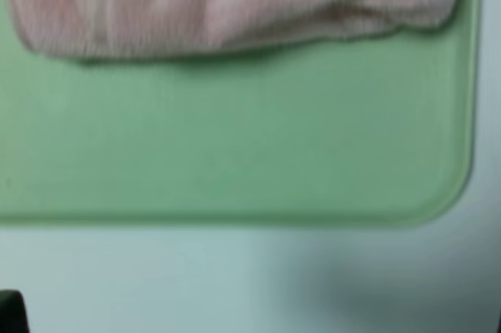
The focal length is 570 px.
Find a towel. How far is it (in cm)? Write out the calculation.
Position in the image: (228, 7)
Edges: (9, 8), (452, 8)
Apparent size = 452 - 9 = 443 px
Actual size ≈ 20.0 cm
Distance = focal length × actual size / apparent size = 570 × 20.0 / 443 = 25.7 cm
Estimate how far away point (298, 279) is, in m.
0.290
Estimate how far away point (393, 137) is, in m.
0.270
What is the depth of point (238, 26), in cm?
25.3
